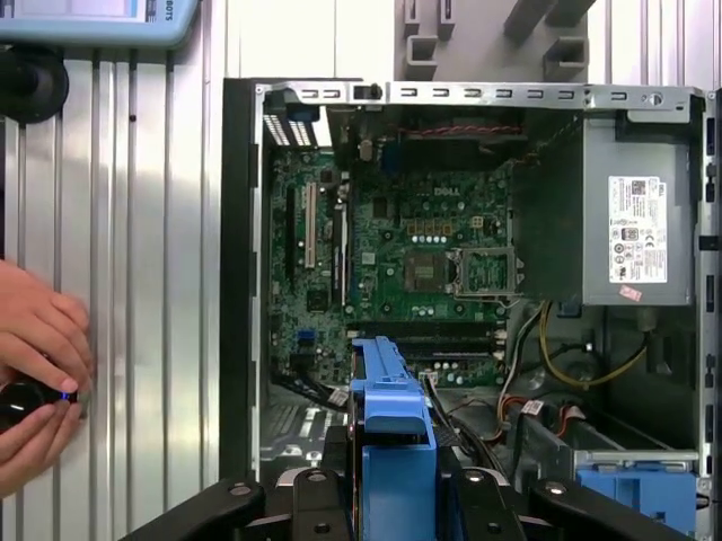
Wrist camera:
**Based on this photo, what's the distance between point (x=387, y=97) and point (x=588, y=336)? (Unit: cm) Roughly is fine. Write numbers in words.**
Thirty-four centimetres.

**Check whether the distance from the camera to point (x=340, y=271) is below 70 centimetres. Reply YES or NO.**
YES.

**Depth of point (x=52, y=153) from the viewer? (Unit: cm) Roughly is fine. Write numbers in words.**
Forty-eight centimetres.

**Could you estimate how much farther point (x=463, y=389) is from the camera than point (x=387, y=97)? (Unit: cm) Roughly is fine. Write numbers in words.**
Sixteen centimetres.

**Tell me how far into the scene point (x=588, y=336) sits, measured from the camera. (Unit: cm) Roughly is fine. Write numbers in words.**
Forty-seven centimetres.

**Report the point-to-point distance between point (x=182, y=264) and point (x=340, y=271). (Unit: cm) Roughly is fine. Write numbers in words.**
Twenty centimetres.

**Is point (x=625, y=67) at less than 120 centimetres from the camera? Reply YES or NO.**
YES.

